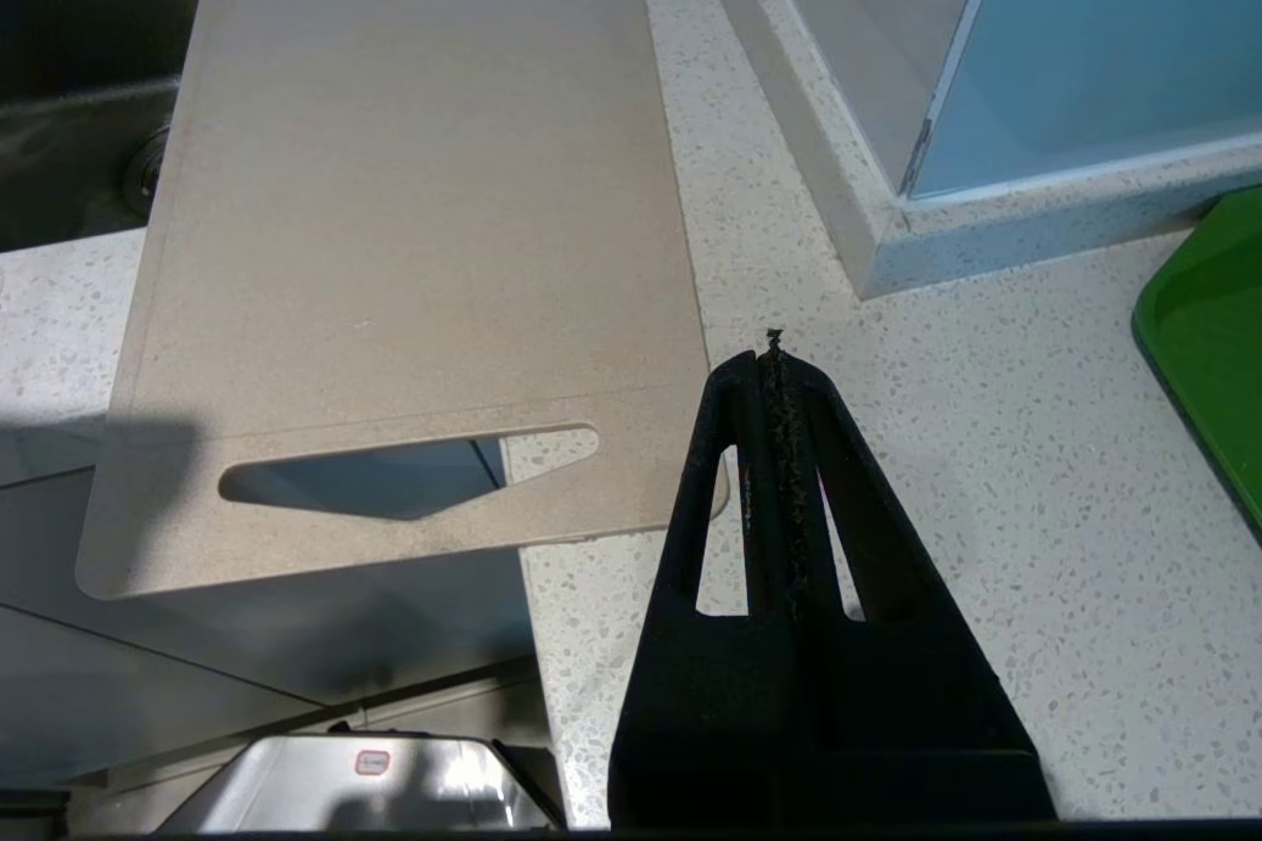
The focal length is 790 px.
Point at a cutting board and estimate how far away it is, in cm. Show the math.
Pixel: (416, 282)
Endpoints: (138, 281), (693, 281)
Size in pixels = 693 - 138 = 555 px
Physical size ≈ 25.2 cm
Distance from the camera = focal length * physical size / size in pixels = 790 * 25.2 / 555 = 35.9 cm
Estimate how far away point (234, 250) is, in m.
0.362
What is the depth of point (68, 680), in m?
0.659
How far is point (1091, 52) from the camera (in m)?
0.280
